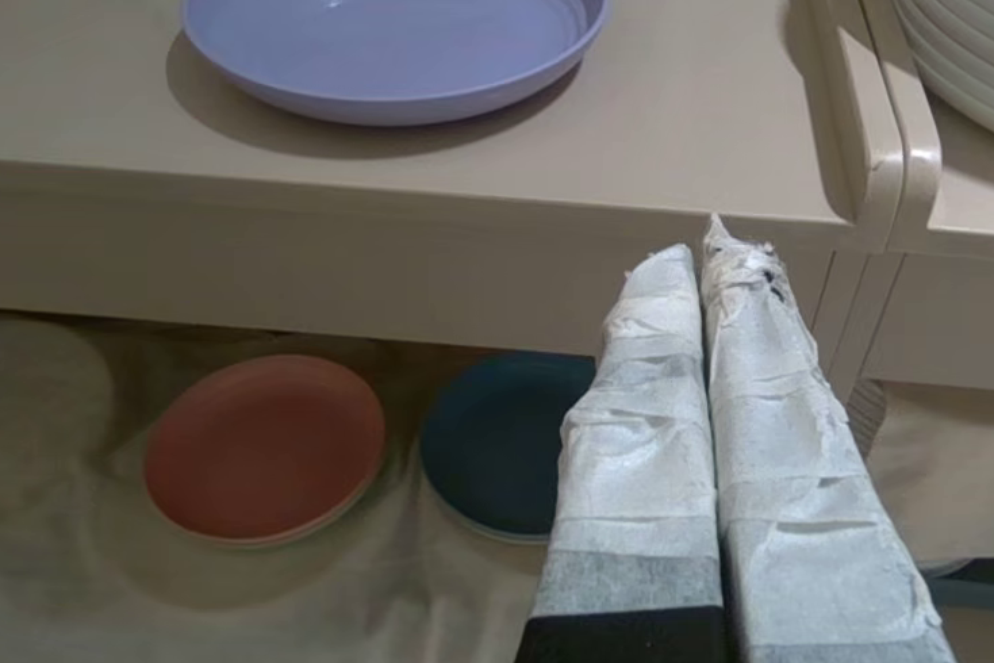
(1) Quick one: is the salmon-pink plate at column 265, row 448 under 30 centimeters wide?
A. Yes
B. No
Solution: A.
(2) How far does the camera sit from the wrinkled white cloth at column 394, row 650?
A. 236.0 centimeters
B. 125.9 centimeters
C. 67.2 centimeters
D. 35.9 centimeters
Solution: C.
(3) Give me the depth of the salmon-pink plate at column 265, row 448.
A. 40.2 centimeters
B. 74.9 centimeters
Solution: B.
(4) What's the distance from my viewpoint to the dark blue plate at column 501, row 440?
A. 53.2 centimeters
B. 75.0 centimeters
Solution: B.
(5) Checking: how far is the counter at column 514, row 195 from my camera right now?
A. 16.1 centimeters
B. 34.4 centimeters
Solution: B.
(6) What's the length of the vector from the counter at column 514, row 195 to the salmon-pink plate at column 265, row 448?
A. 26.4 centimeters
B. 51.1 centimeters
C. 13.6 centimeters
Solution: B.
